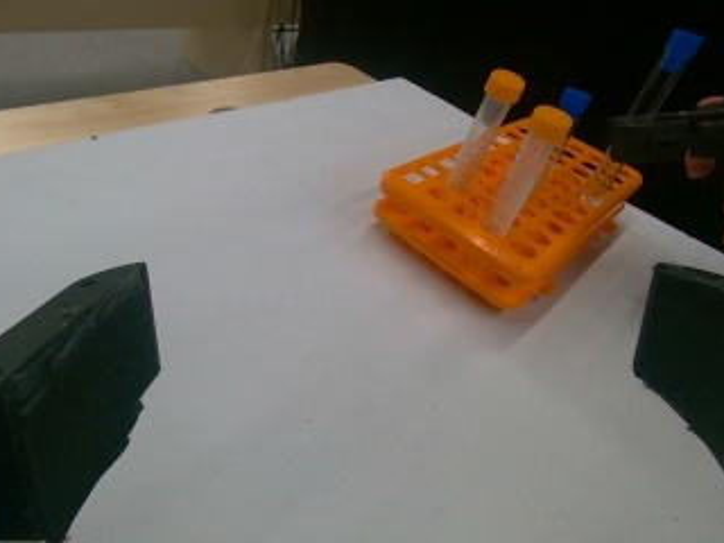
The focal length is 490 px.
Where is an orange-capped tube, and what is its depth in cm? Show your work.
Location: (505, 84)
Edges: (455, 185), (511, 72)
Apparent size = √((511 - 455)² + (185 - 72)²) = 126 px
True size ≈ 7.9 cm
Depth = focal length · true size / apparent size = 490 · 7.9 / 126 = 30.7 cm
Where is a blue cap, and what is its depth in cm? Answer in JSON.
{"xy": [684, 41], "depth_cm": 27.6}
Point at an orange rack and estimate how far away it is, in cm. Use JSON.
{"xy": [505, 265], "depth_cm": 29.4}
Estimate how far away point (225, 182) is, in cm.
37.0
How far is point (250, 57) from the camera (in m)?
1.800
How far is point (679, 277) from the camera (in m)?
0.083
